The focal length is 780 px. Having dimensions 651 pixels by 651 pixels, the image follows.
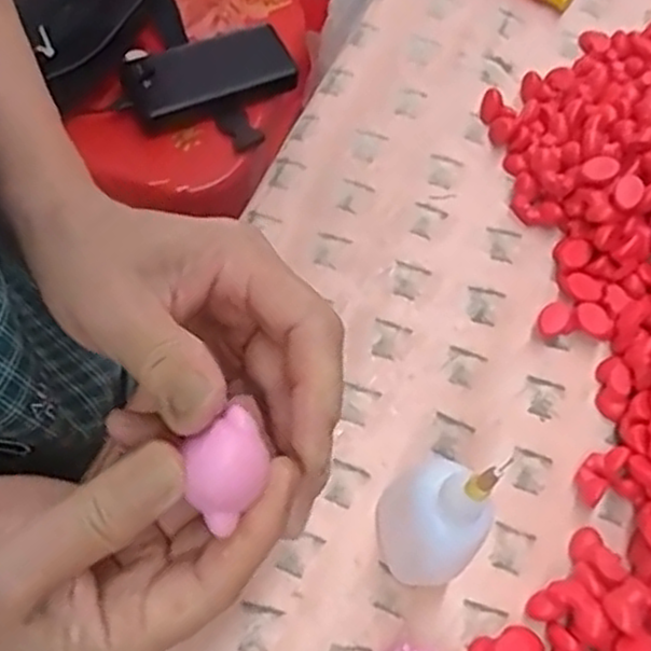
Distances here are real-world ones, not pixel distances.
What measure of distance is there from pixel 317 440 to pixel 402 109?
255 millimetres

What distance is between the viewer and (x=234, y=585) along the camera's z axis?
0.244 m

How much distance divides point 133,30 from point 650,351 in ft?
2.053

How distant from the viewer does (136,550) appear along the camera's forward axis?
265 mm

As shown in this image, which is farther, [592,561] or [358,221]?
[358,221]

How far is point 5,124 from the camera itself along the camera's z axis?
0.307 metres

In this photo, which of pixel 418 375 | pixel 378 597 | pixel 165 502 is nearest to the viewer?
pixel 165 502

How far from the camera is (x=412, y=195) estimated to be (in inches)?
16.17

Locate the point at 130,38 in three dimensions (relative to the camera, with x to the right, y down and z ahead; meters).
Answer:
(-0.197, -0.290, 0.786)

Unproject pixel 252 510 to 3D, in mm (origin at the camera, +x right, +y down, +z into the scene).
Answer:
(-22, 57, 239)

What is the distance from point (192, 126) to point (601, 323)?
18.66 inches

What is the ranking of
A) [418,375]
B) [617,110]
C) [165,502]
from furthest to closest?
[617,110]
[418,375]
[165,502]

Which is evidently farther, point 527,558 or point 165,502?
point 527,558

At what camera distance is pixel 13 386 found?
273mm

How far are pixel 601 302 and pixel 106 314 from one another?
0.788ft

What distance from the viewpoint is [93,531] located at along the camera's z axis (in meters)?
0.226

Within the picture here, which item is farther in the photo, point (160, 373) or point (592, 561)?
point (592, 561)

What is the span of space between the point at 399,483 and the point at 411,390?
4.5 cm

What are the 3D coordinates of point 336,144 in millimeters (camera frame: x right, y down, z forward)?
(6, -97, 424)

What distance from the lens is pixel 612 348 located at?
38.1 centimetres

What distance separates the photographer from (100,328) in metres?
0.250

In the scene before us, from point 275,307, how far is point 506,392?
159 mm

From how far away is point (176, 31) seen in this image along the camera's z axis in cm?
78.3
